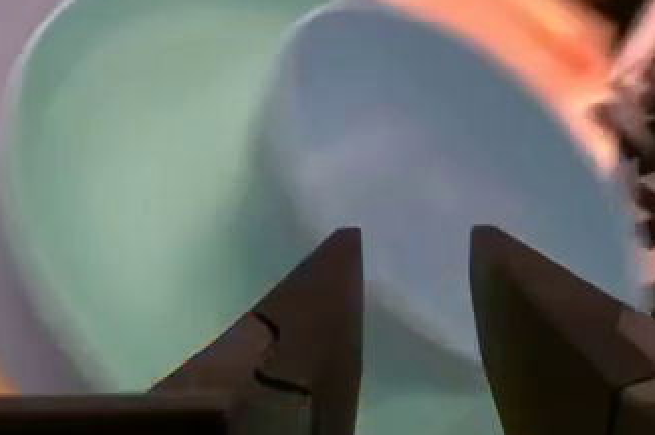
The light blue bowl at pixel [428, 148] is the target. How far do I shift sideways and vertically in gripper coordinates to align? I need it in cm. To line the gripper up with the light blue bowl at pixel [428, 148] in its own frame, it should move 2.3 cm right and 4.8 cm down.
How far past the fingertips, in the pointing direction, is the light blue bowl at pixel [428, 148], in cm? Around 17.2 cm to go.
